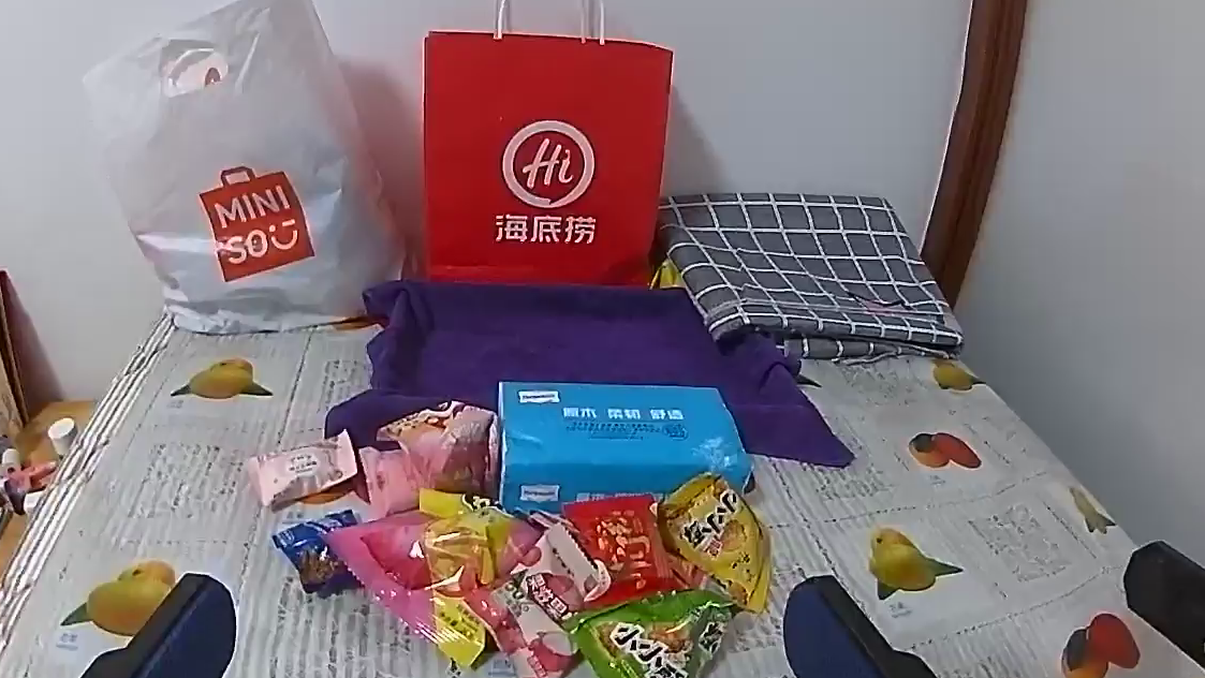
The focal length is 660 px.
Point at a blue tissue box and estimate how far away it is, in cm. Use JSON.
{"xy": [573, 439], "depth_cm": 39.0}
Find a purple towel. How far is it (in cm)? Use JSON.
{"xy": [454, 341], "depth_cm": 59.1}
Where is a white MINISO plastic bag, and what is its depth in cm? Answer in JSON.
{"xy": [239, 167], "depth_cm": 50.5}
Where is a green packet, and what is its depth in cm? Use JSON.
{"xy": [650, 647], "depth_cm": 28.6}
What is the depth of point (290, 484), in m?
0.406
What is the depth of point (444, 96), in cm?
53.0
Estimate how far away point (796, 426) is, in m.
0.465
